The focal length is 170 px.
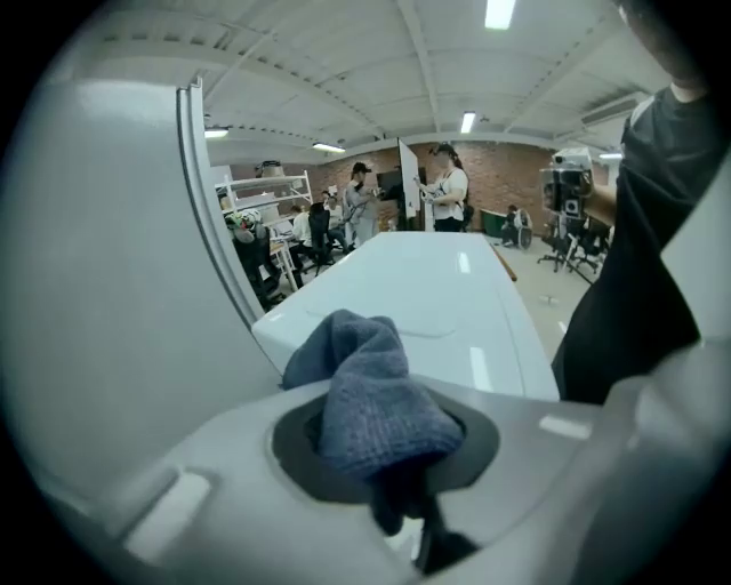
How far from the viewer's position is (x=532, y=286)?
1.712 m

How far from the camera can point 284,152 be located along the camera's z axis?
10.205 feet

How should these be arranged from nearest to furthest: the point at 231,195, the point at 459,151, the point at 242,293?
the point at 242,293 < the point at 231,195 < the point at 459,151

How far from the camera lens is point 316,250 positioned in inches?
100.75

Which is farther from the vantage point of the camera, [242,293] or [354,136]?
[354,136]

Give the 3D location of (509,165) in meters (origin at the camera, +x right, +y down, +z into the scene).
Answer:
(3.345, -3.086, 2.918)

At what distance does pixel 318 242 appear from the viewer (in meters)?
2.532

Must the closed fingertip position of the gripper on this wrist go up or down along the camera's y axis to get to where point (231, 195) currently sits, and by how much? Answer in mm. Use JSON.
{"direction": "up", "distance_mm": 1516}

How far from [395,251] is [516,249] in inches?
145.70

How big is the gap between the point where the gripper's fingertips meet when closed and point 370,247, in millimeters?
330

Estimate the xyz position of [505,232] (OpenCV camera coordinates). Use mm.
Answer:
(2702, -1210, 2875)

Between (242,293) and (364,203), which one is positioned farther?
(364,203)

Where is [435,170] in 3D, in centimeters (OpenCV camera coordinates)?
(162.0, -308.7, 369.7)

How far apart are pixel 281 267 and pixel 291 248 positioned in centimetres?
49.2

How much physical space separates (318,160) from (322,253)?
3.734 meters

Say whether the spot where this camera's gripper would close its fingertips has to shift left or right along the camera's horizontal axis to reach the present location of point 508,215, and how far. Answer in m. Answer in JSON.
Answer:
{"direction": "right", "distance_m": 2.741}

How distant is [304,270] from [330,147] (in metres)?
2.953

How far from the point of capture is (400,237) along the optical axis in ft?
1.466

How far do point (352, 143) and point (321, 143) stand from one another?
1438 mm

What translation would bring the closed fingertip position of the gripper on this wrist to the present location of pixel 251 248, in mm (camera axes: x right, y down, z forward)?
(-1152, -470, 1314)

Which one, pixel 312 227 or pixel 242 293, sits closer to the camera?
pixel 242 293

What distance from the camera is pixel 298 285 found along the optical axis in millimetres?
2428

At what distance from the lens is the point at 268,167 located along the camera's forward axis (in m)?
2.545

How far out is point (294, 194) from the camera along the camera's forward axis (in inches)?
142.87

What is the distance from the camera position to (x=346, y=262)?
334 millimetres

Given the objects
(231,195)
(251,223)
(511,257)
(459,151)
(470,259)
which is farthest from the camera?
(459,151)

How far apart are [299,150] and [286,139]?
2.663 feet
